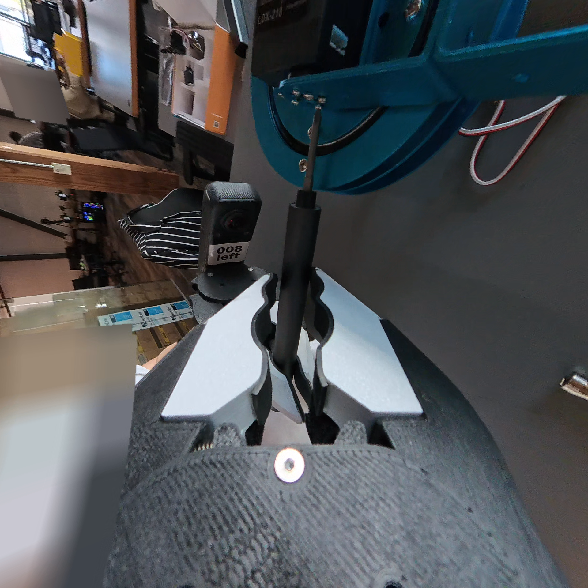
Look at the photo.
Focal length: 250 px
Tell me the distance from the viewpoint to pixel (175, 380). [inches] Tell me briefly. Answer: Looking through the camera, pixel (175, 380) is about 2.8 in away.
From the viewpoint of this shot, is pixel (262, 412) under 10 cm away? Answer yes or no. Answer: Yes
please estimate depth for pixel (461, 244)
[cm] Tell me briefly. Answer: In camera coordinates, pixel (461, 244) has a depth of 14.6 cm.
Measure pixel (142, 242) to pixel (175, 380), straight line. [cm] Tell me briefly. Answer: distance from pixel (142, 242) to pixel (175, 380) is roughly 121.2 cm
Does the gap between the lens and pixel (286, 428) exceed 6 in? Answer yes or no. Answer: Yes
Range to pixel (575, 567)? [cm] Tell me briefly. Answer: In this image, the depth of pixel (575, 567) is roughly 13.1 cm.
